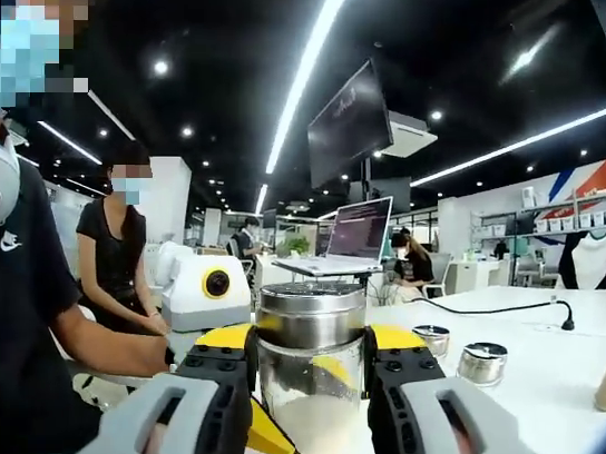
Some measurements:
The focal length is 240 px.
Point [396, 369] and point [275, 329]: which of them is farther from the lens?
point [275, 329]
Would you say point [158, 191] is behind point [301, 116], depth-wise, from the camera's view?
Yep.
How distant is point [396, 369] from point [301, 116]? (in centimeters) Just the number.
379.7
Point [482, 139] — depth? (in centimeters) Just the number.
304.3
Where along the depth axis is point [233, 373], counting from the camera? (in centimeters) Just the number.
6.4
